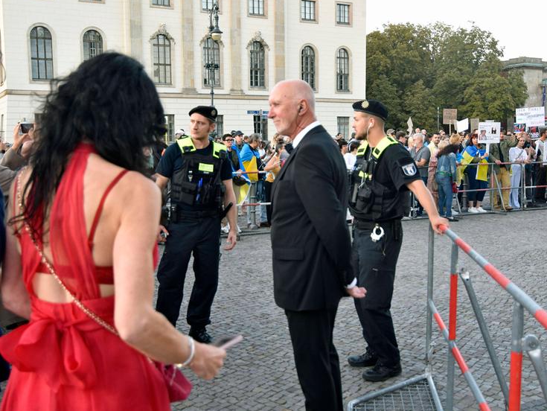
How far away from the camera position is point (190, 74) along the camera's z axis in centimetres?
4461

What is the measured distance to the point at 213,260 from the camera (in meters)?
5.47

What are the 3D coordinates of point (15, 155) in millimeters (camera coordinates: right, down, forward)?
(-2664, -518, 6053)

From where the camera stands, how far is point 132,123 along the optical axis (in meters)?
1.81

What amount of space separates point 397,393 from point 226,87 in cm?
4368

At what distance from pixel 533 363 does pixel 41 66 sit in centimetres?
4387

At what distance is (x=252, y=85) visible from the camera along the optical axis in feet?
156

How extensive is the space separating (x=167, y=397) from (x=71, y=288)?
0.50m

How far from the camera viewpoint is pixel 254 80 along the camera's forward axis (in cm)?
4751

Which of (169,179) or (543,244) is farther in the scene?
(543,244)

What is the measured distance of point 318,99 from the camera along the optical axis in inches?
1993

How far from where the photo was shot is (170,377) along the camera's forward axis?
2.01m

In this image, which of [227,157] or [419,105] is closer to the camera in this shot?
[227,157]

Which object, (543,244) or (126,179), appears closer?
(126,179)

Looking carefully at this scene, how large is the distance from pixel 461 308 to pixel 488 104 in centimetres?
5310

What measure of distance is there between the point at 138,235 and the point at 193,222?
3.69 meters

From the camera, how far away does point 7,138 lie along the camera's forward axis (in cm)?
4171

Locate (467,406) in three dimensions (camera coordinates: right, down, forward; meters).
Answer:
(1.35, 1.40, 4.08)

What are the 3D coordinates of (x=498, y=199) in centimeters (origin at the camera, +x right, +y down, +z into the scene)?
(624, -17, 1622)

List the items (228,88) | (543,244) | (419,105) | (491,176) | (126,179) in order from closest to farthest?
(126,179) → (543,244) → (491,176) → (228,88) → (419,105)

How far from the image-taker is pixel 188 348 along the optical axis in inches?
70.3

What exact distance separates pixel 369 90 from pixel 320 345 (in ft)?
185

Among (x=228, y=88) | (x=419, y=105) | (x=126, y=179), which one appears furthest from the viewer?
(x=419, y=105)
